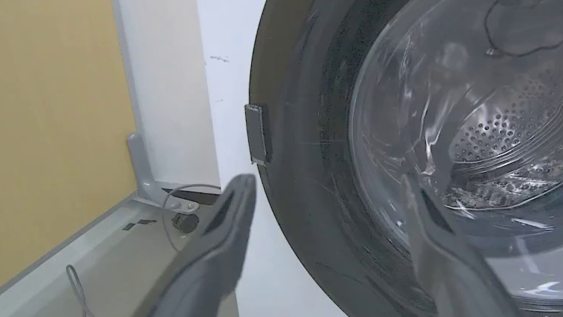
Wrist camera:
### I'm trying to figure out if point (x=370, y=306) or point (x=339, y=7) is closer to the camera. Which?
Point (x=339, y=7)

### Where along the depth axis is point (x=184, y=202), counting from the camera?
110.7 centimetres

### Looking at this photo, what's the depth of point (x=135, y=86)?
107.0 centimetres

